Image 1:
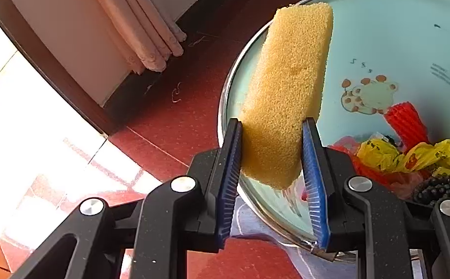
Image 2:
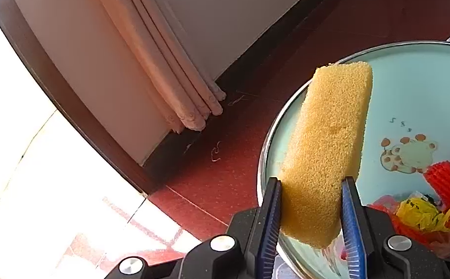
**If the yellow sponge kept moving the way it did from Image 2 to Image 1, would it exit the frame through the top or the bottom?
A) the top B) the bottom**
A) the top

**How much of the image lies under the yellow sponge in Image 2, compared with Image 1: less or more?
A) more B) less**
B) less

